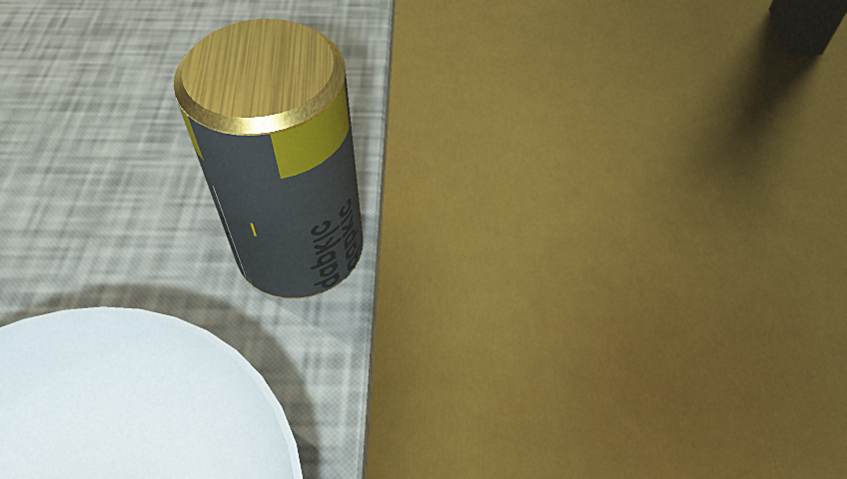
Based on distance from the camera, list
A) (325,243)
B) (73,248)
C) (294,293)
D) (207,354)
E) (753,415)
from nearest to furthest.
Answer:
(207,354)
(325,243)
(294,293)
(73,248)
(753,415)

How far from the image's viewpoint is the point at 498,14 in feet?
5.886

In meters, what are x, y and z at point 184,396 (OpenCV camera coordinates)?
(-0.102, 0.067, 0.298)

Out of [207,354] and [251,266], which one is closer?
[207,354]

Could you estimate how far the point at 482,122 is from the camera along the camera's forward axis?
1.561 m

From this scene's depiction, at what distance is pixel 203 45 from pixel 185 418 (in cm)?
15.5

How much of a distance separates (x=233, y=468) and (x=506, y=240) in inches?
43.76

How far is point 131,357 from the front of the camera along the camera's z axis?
29.9 centimetres

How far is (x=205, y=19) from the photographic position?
1.584 feet

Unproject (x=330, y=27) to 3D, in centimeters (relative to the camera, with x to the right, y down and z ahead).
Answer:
(-6.4, -14.5, 47.8)

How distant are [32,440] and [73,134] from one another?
19.6cm

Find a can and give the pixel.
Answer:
[276,152]

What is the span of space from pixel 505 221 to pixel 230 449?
1141mm

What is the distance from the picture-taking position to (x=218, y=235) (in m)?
0.373

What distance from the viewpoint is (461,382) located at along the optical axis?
118.8cm

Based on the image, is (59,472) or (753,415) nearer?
(59,472)

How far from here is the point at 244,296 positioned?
350 millimetres

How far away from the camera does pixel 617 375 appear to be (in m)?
1.198
